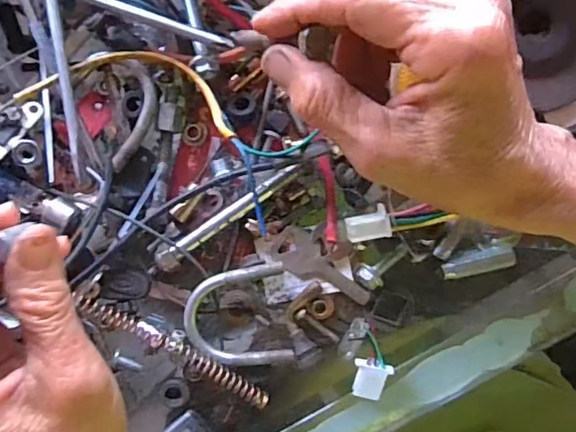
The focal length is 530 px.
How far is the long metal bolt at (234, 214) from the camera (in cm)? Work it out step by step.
Opposite edges: (156, 263), (301, 166)
Physical span ~ 9.5 cm
Span in pixels = sqrt((301 - 156)**2 + (263 - 166)**2) = 174 px
Depth = focal length * physical span / span in pixels = 530 * 9.5 / 174 = 28.9 cm
